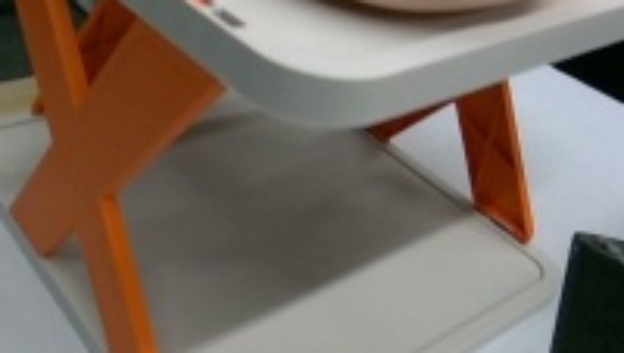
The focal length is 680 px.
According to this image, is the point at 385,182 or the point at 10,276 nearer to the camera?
the point at 10,276

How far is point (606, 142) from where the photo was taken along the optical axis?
1.776ft

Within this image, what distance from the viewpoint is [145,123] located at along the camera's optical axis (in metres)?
0.19

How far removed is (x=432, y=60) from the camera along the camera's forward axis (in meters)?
0.16

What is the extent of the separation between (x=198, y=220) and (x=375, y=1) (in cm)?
20.1

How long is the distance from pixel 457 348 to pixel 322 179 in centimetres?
13.0

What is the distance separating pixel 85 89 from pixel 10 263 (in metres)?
0.13

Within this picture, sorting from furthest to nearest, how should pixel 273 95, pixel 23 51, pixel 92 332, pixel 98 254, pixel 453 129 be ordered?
pixel 23 51
pixel 453 129
pixel 92 332
pixel 98 254
pixel 273 95

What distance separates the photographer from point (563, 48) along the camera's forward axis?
20.3cm

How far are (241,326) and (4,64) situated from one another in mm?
1682

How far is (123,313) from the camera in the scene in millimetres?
239

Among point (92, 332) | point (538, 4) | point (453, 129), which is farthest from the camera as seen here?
point (453, 129)

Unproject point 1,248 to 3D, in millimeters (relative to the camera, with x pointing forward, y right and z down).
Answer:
(313, -152, 35)

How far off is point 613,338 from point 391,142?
39.1 centimetres

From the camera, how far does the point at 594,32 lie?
212mm

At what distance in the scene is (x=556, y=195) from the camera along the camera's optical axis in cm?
46.7

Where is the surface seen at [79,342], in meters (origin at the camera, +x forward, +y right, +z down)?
(0.281, -0.101, 0.072)

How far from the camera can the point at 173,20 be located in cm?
16.7

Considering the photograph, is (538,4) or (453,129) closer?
(538,4)

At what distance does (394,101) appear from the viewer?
6.18 inches

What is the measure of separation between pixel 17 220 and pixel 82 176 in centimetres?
9.3

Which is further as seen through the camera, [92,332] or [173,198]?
[173,198]

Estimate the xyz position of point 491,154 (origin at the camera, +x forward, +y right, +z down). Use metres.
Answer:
(0.396, 0.097, -0.011)
